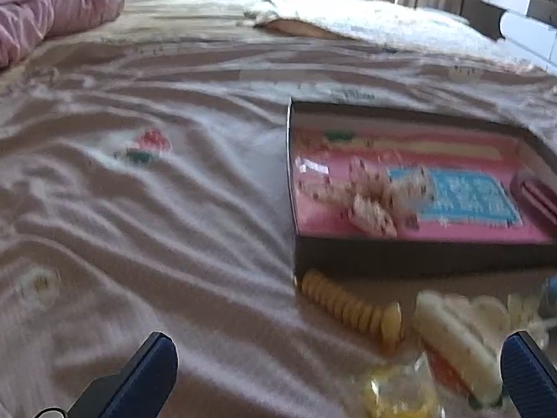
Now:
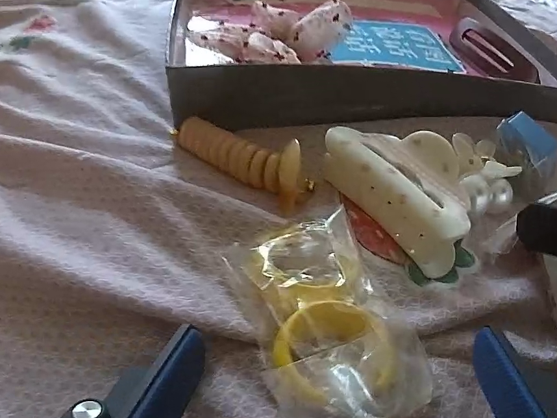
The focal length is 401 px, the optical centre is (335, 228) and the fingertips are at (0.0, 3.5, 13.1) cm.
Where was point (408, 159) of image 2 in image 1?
[474, 319]
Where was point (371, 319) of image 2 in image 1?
out of view
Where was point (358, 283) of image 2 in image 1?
[436, 410]
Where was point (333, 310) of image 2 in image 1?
out of view
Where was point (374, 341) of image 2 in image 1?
out of view
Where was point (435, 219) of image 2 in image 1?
[490, 368]
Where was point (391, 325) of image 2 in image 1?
out of view
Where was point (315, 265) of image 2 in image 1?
[409, 398]
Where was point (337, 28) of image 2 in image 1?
[424, 199]
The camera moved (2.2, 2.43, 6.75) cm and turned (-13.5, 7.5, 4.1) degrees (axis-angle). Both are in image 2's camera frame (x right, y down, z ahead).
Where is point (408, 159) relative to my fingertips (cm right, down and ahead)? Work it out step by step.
Match in image 1: (474, 319)
Lens distortion: too large to triangulate
Estimated depth ≈ 17.1 cm
Right of the camera = (x - centre x) · depth / focal length = (408 - 335) · 17.1 / 401 = 3.1 cm
Down from the camera = (y - centre y) · depth / focal length = (159 - 228) · 17.1 / 401 = -2.9 cm
Offset = (right, down, depth) - fingertips = (3.1, -2.9, 17.1) - (0.0, 3.5, 13.1) = (3.1, -6.4, 4.0) cm
Would closing now pinch that exact spot? no
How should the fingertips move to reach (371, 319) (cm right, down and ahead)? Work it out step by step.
Match in image 1: out of view, so can't triangulate
Estimated depth ≈ 12.1 cm
Right of the camera = (x - centre x) · depth / focal length = (371 - 335) · 12.1 / 401 = 1.1 cm
Down from the camera = (y - centre y) · depth / focal length = (319 - 228) · 12.1 / 401 = 2.7 cm
Offset = (right, down, depth) - fingertips = (1.1, 2.7, 12.1) - (0.0, 3.5, 13.1) = (1.1, -0.8, -1.0) cm
Would closing now pinch that exact spot? yes
